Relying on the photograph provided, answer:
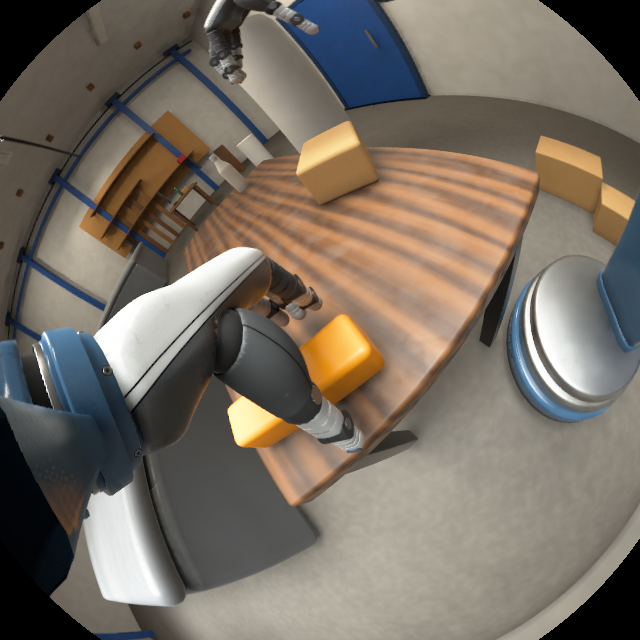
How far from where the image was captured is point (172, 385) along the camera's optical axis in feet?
0.219

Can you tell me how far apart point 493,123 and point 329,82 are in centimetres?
334.3

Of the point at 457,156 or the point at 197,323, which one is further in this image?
the point at 457,156

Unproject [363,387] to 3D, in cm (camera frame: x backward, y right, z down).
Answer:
(-25.4, 4.9, 7.6)

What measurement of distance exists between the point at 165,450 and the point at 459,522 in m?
1.186

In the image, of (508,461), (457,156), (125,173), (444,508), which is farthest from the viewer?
(125,173)

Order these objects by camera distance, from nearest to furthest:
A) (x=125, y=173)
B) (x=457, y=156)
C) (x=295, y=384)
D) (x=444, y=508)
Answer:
(x=295, y=384)
(x=457, y=156)
(x=444, y=508)
(x=125, y=173)

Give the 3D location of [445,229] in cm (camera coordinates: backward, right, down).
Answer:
(-27.7, 17.6, -12.7)

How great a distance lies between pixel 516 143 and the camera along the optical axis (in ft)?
3.377

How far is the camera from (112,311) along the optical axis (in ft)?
10.668

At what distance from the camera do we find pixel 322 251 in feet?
1.289

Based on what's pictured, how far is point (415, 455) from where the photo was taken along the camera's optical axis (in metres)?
0.785

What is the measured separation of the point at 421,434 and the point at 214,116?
776.4cm

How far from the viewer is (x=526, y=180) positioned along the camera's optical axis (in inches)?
8.72

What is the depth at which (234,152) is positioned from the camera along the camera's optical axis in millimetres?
5224

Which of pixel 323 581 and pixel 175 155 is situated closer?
pixel 323 581

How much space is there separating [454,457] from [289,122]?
2.024 meters

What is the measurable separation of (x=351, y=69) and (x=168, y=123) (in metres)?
4.658

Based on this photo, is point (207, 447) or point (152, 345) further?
point (207, 447)

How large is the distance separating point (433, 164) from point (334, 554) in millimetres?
1460

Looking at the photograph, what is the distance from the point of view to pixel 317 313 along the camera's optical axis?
0.338 m

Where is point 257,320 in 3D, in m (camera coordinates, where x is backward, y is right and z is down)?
(-0.107, -0.029, 0.000)

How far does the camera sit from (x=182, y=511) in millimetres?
492
